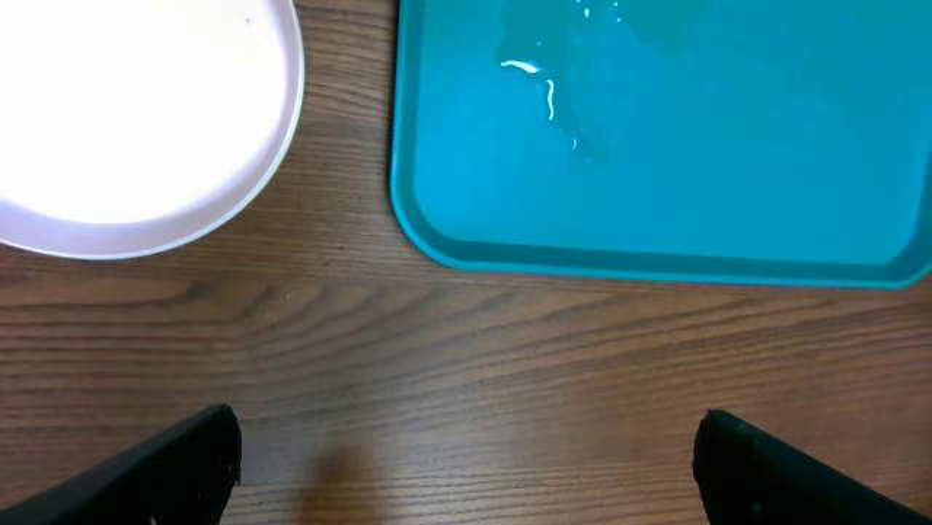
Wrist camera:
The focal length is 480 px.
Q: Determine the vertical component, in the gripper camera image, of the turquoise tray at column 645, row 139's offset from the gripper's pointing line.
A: up: 12 millimetres
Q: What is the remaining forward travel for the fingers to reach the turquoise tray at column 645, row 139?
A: about 232 millimetres
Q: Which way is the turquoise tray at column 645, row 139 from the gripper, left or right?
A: right
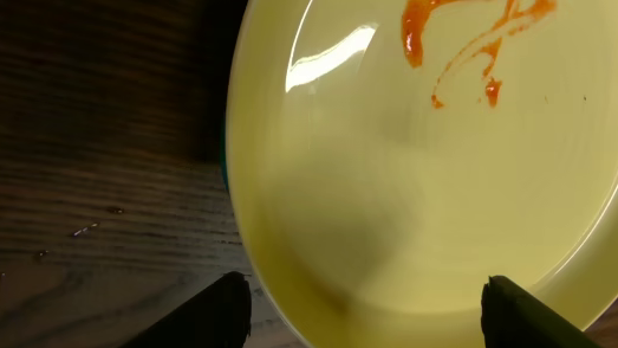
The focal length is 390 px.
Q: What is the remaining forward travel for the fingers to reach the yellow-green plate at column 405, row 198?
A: about 43 millimetres
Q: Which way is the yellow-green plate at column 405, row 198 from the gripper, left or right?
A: right
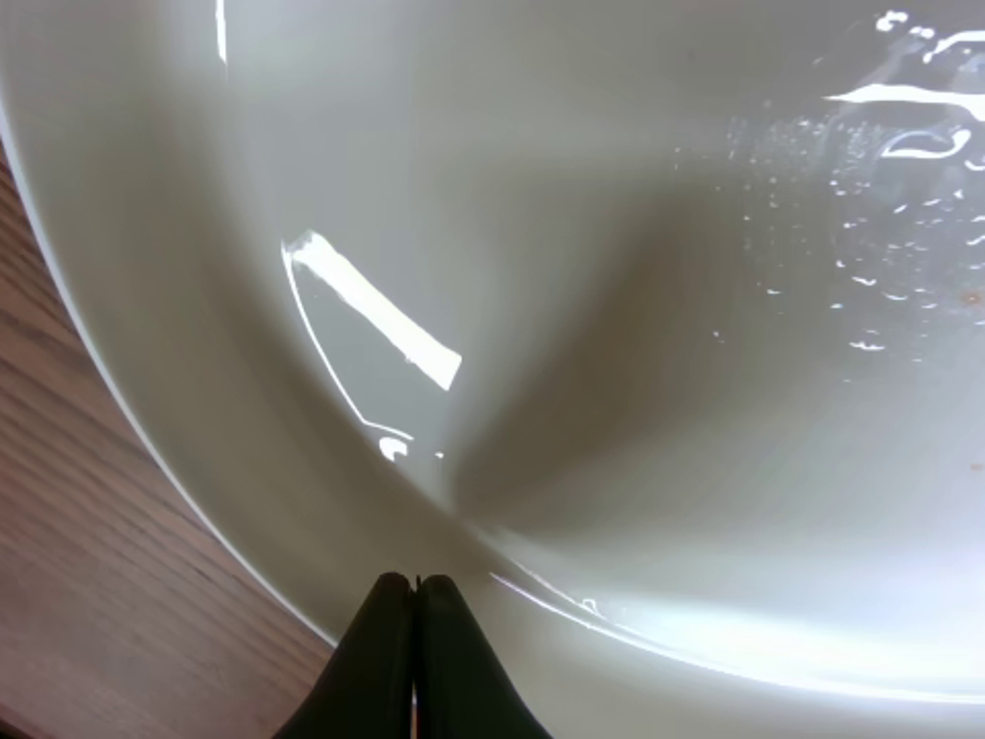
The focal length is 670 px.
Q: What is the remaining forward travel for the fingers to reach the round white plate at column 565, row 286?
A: about 14 millimetres
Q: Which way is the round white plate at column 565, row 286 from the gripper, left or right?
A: right
